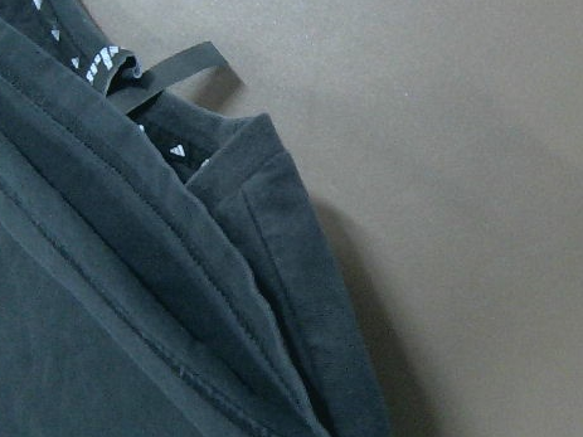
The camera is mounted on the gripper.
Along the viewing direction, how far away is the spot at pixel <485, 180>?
approximately 21.7 centimetres

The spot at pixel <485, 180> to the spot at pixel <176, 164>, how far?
approximately 12.3 centimetres

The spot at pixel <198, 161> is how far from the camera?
approximately 23.8 centimetres

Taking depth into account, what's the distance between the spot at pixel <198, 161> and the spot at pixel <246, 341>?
approximately 7.6 centimetres

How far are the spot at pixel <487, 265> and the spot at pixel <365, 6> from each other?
approximately 11.4 centimetres

